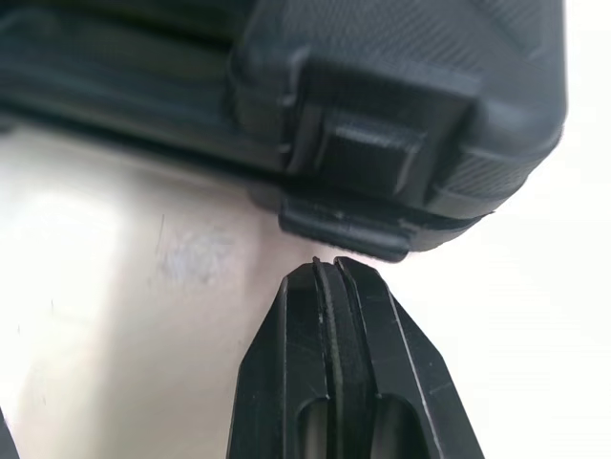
> depth of the latch at pixel [349, 228]
Measure in centimeters. Just the number.
7.5
> How far is the spot at [288, 221] located from the latch at pixel [349, 228]? Measure in centimeters. Just the number.
1.3
> Length of the straight line joining the spot at [151, 259] and the spot at [229, 276]? Measure in centimeters. Just the number.
2.4
